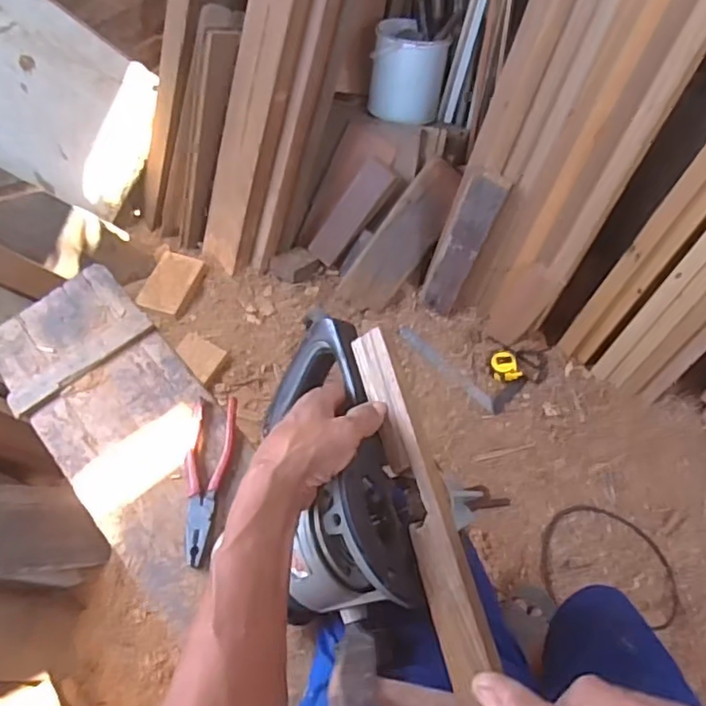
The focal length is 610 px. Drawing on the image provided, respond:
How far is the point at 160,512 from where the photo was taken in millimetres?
694

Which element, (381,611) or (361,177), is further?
(361,177)

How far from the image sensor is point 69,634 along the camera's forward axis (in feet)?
3.412

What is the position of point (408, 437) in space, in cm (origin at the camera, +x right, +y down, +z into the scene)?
(4.6, 7.0, 50.1)

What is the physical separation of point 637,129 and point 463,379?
0.623 meters

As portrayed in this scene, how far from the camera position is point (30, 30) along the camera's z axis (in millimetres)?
1244

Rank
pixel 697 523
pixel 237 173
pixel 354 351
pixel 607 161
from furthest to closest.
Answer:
pixel 237 173
pixel 697 523
pixel 607 161
pixel 354 351

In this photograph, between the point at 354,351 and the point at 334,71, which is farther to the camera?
the point at 334,71

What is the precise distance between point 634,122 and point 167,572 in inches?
39.47

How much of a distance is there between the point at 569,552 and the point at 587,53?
92.4 cm

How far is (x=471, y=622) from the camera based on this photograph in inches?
17.19

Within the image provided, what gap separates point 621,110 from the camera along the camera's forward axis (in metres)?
1.042

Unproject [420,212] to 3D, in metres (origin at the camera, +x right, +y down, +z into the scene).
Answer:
(0.153, -0.319, 1.395)

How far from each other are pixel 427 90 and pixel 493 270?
46.3cm

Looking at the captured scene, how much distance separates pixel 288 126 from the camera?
1.295m

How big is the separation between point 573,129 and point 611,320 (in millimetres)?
421

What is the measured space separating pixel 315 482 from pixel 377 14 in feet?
4.434

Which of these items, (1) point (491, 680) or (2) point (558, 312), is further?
(2) point (558, 312)

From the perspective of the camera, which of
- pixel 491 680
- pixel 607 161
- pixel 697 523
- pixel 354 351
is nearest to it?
pixel 491 680

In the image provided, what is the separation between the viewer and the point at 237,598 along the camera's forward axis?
393 mm

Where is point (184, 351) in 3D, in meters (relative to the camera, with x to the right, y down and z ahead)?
(-0.380, -0.004, 1.387)

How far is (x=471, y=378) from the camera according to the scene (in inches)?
55.56

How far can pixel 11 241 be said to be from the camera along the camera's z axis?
123.5 centimetres
